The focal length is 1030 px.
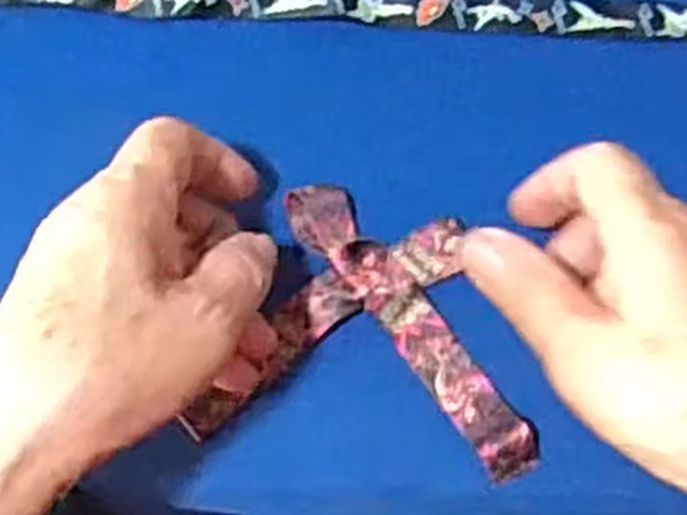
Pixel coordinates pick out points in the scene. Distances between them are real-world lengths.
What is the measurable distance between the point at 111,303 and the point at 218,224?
0.092 m

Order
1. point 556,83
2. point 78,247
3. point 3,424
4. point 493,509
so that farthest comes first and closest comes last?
point 556,83 → point 493,509 → point 78,247 → point 3,424

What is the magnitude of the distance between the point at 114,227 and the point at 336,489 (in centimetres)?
13.3

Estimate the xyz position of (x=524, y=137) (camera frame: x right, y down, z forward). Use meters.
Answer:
(0.076, -0.051, 0.430)

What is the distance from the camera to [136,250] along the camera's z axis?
1.020ft

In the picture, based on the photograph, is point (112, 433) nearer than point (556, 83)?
Yes

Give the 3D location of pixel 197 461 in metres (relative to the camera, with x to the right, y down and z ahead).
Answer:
(-0.053, 0.075, 0.379)

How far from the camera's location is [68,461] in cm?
29.3

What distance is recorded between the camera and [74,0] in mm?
437

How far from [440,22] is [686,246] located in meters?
0.169

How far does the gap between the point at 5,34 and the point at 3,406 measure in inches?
8.09

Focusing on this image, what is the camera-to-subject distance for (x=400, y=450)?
381 mm

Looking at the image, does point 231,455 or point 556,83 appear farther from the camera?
point 556,83

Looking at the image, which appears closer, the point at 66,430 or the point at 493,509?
the point at 66,430

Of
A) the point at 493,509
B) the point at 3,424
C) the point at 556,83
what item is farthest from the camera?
the point at 556,83

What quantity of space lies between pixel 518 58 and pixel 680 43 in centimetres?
6.9

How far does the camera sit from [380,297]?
388 mm

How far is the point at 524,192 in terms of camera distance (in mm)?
386

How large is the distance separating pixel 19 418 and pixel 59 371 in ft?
0.053

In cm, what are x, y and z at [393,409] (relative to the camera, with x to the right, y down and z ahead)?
(1.9, 5.7, 38.4)

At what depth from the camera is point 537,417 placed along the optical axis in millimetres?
381

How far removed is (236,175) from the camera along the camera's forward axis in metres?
0.384

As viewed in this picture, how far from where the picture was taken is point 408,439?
0.382 metres
